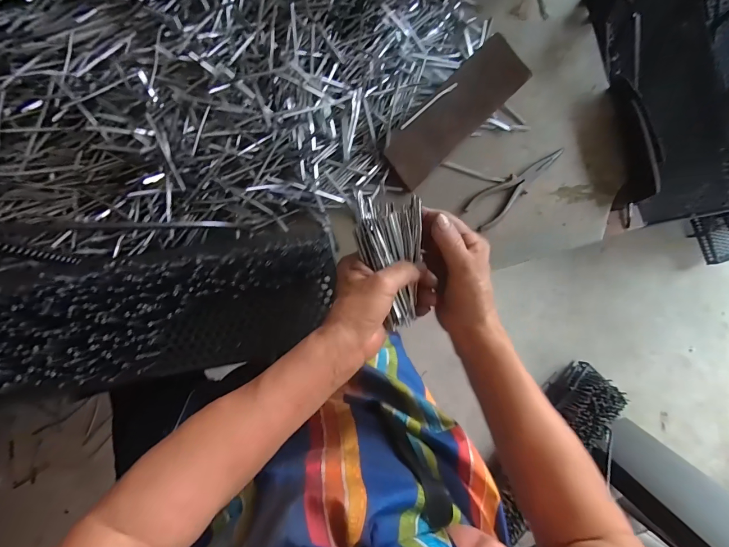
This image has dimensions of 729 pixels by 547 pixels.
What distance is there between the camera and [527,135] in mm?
557

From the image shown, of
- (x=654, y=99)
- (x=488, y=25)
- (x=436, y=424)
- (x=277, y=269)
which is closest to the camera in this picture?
(x=277, y=269)

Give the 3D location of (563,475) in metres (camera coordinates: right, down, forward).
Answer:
(0.172, 0.174, 0.310)

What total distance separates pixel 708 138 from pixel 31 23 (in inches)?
44.41

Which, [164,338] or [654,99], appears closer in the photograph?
[164,338]

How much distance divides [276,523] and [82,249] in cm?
40.6

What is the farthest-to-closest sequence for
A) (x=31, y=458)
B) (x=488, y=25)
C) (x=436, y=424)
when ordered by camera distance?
(x=31, y=458)
(x=488, y=25)
(x=436, y=424)

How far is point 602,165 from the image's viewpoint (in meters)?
0.557

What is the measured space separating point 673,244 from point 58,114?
1489mm

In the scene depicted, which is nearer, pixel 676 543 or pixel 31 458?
pixel 676 543

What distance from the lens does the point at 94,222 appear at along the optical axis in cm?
45.8

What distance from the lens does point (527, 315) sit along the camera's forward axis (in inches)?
41.25

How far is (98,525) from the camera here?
24.3 cm

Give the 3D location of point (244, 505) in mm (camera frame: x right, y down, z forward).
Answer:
(-108, 209, 324)

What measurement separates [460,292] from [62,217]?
0.508m

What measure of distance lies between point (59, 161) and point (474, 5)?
2.162 feet

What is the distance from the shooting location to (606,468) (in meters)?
0.871

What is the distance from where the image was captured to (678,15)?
614mm

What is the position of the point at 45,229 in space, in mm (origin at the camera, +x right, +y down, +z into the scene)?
(-411, -56, 463)

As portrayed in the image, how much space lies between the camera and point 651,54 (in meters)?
0.653

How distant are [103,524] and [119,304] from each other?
0.197 meters

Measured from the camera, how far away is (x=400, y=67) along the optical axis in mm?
522

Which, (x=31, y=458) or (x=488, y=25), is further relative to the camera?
(x=31, y=458)
